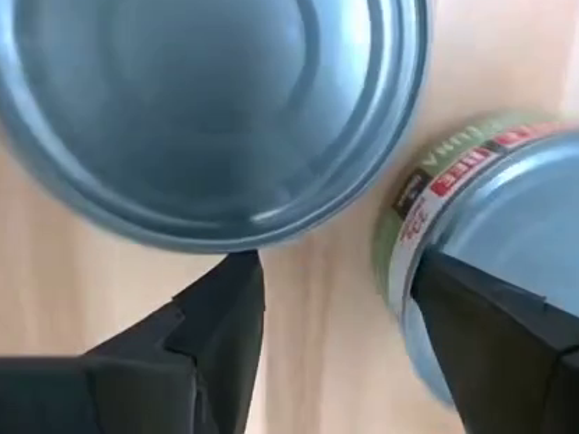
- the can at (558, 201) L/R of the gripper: right
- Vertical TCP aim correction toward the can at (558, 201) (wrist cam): up
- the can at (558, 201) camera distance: 4 inches
